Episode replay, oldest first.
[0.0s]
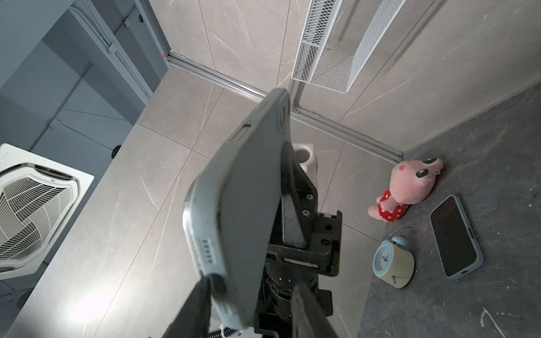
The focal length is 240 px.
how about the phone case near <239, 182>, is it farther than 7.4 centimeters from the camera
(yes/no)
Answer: yes
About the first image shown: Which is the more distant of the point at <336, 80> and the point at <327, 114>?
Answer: the point at <327, 114>
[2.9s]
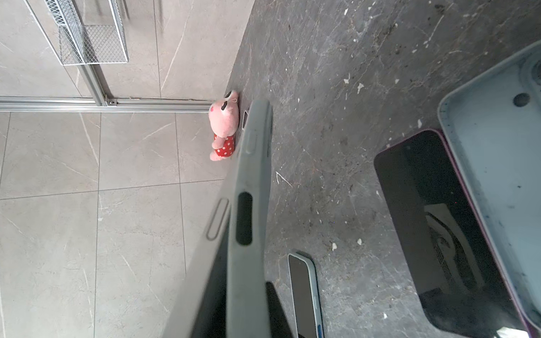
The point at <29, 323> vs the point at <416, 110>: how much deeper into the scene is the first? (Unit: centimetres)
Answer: approximately 37.7 centimeters
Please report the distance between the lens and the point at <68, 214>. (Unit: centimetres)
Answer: approximately 68.8 centimeters
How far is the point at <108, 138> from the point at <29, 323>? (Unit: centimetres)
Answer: approximately 51.8 centimeters
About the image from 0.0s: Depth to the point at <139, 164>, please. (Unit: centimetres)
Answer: approximately 82.7 centimeters
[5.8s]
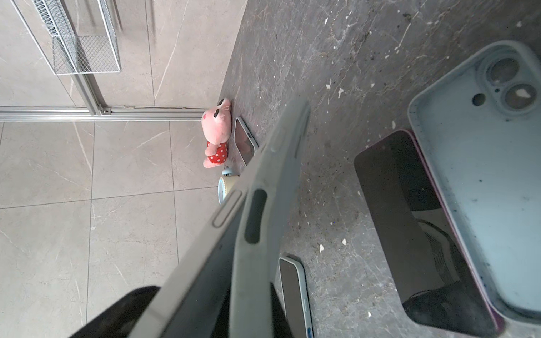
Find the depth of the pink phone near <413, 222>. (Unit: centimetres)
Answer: approximately 21.6 centimeters
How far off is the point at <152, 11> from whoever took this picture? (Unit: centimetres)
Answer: approximately 52.9 centimeters
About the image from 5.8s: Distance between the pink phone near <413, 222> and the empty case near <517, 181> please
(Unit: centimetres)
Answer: approximately 7.4 centimeters
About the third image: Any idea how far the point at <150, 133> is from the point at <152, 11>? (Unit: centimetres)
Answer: approximately 43.9 centimeters
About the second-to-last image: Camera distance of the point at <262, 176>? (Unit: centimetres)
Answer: approximately 9.8 centimeters
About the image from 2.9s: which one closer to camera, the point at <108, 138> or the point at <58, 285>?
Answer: the point at <58, 285>
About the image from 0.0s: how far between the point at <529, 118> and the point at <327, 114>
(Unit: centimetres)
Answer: approximately 49.9 centimeters
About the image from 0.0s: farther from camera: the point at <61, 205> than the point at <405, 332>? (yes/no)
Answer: yes
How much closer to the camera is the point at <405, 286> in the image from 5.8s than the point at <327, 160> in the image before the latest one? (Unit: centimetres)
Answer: 11.3 centimeters
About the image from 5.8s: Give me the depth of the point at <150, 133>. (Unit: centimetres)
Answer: approximately 86.3 centimeters
